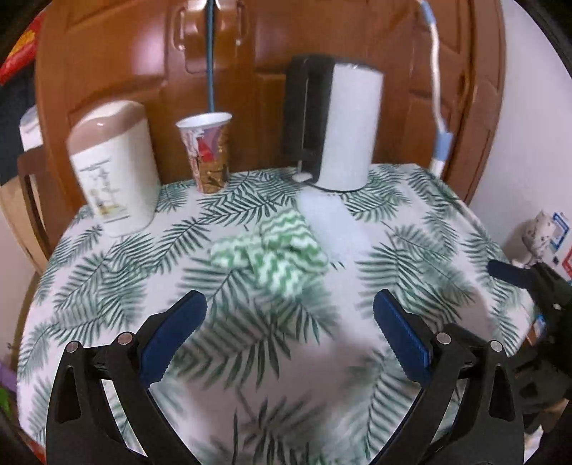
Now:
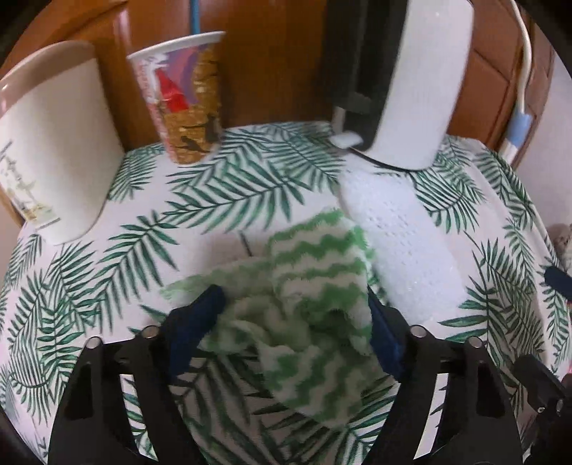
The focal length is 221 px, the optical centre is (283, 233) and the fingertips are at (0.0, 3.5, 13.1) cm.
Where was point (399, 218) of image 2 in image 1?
[329, 216]
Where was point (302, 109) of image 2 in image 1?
[278, 161]
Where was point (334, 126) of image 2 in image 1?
[298, 169]
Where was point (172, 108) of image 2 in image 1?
[204, 160]
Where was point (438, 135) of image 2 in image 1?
[364, 167]
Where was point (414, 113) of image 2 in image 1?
[341, 156]
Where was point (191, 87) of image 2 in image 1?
[216, 149]
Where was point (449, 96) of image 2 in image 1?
[366, 140]
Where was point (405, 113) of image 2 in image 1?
[336, 156]
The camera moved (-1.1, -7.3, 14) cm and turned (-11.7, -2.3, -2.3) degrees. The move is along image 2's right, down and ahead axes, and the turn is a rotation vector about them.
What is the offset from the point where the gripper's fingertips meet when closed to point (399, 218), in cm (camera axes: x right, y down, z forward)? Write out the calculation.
In image 1: (329, 216)
Lens distortion: too large to triangulate
Depth ≈ 15.5 cm
Right of the camera ≈ 9.1 cm
Down from the camera ≈ -1.1 cm
From the fingertips = (right, down, depth) - fingertips = (9.1, -1.1, 15.5) - (0.0, 3.5, 13.1) = (9.1, -4.6, 2.4) cm
If I closed now, would that point be between the fingertips? no
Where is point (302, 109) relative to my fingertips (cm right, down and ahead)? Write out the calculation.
In image 1: (278, 161)
Lens distortion: too large to triangulate
Depth ≈ 25.6 cm
Right of the camera ≈ 2.5 cm
Down from the camera ≈ -16.2 cm
From the fingertips = (right, down, depth) - fingertips = (2.5, -16.2, 25.6) - (0.0, 3.5, 13.1) = (2.5, -19.7, 12.5) cm
If I closed now, would that point be between the fingertips? no
